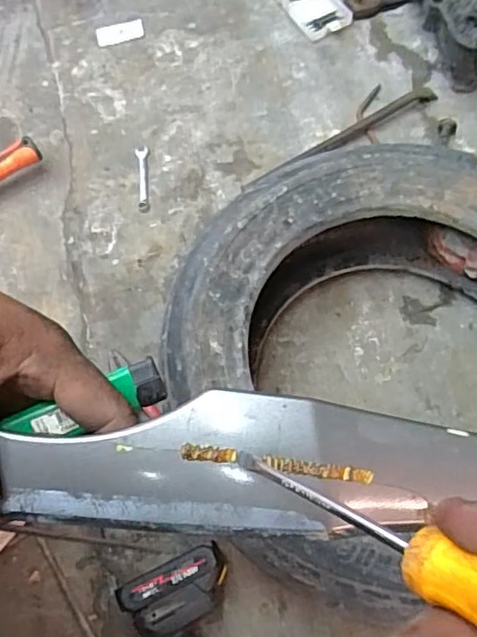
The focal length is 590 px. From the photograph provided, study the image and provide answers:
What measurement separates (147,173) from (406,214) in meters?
0.435

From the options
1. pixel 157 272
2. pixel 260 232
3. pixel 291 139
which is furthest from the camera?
pixel 291 139

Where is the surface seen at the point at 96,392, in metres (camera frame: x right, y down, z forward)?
(-0.065, 0.035, 0.272)

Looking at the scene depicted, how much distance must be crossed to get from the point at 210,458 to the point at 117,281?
0.642 metres

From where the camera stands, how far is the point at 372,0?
1092mm

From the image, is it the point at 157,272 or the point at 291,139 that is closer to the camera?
the point at 157,272

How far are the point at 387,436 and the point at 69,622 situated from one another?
56.1 cm

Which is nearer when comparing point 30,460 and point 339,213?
point 30,460

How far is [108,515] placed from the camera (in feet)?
0.850

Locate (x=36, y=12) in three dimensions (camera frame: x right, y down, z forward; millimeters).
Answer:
(-364, -550, 1118)

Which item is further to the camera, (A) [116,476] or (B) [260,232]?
(B) [260,232]

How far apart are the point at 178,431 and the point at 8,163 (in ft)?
2.540

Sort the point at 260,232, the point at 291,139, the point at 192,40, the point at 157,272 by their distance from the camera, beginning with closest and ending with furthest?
the point at 260,232 < the point at 157,272 < the point at 291,139 < the point at 192,40

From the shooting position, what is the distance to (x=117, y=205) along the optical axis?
0.933 meters

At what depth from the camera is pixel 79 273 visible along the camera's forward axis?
34.14 inches

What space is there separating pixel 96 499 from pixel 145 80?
921 mm

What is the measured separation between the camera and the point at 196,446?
0.843 feet

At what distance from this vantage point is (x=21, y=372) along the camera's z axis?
26.5 cm

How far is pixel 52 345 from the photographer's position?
0.885 feet

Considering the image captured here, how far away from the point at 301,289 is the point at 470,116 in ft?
1.473

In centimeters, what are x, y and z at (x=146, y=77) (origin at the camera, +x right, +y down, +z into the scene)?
(-15.5, -40.7, 103.9)

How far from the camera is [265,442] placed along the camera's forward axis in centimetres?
25.7

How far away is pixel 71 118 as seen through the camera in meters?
1.016
